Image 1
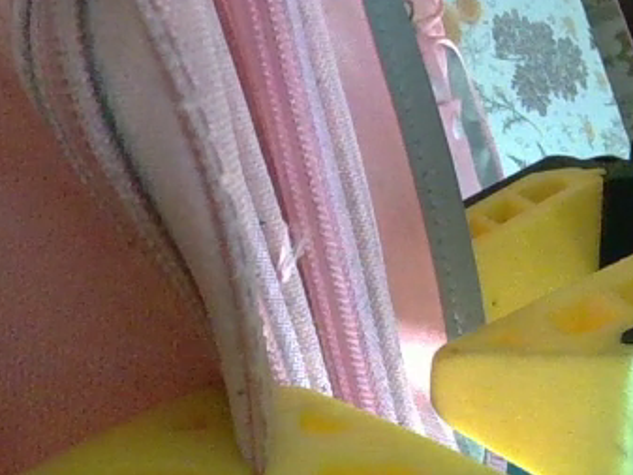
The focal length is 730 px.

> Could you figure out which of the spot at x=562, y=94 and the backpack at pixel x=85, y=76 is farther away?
The spot at x=562, y=94.
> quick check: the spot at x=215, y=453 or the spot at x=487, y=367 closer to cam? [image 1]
The spot at x=215, y=453.
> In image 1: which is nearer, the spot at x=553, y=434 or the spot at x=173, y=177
The spot at x=173, y=177.
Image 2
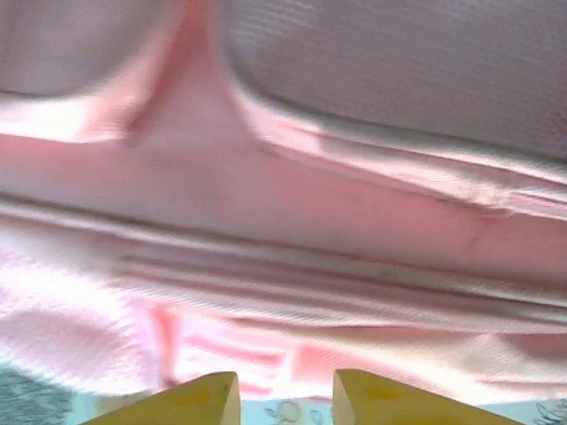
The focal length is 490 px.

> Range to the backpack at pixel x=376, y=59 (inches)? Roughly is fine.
4 inches.
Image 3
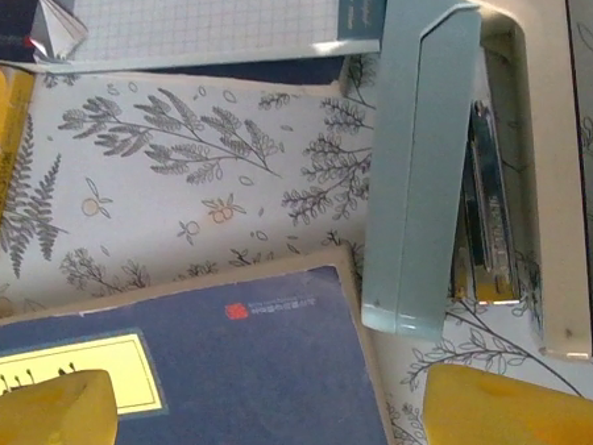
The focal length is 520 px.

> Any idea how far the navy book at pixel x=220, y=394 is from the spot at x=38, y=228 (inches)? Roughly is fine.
5 inches.
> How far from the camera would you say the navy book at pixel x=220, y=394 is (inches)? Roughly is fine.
7 inches.
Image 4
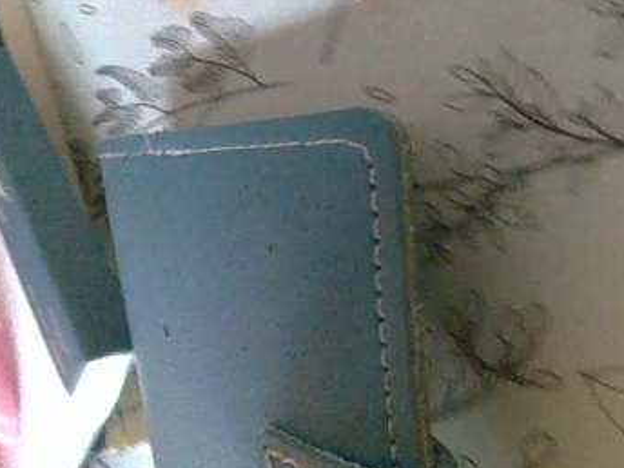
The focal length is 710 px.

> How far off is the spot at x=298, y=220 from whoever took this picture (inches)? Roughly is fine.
3 inches.
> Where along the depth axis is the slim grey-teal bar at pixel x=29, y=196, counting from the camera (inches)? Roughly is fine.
6 inches.
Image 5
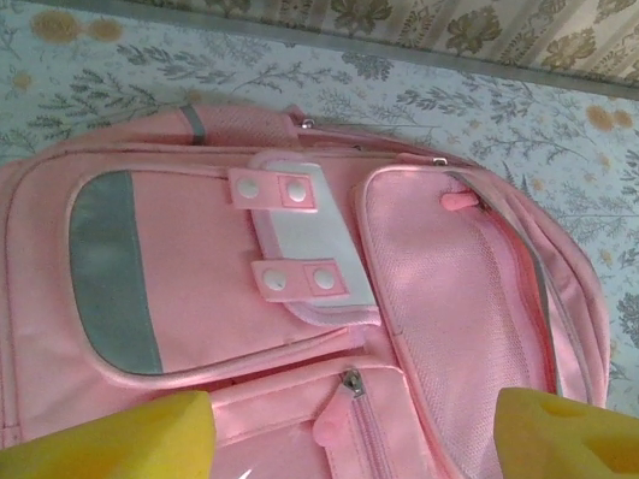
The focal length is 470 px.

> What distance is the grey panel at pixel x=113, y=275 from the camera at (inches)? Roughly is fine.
9 inches.
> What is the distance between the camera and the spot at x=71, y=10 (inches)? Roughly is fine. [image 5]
18 inches.
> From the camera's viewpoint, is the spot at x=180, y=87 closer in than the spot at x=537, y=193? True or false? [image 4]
False.
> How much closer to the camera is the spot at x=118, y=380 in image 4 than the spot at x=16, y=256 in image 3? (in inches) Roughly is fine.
3 inches.
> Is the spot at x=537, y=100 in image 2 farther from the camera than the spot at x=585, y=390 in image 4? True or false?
True.
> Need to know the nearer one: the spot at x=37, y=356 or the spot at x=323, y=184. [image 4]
The spot at x=323, y=184.
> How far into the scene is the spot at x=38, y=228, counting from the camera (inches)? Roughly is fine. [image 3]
9 inches.
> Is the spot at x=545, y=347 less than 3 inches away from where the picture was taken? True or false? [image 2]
False.
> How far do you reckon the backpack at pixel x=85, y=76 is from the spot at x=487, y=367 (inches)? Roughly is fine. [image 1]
4 inches.
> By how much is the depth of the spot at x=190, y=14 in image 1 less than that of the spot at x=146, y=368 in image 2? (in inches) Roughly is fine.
3 inches.
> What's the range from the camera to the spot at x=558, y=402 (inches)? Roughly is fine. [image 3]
3 inches.
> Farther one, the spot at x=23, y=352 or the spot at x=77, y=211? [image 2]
The spot at x=23, y=352.
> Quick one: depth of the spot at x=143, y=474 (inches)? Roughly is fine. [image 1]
3 inches.
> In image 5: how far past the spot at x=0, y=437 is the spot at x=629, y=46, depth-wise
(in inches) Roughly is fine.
15 inches.
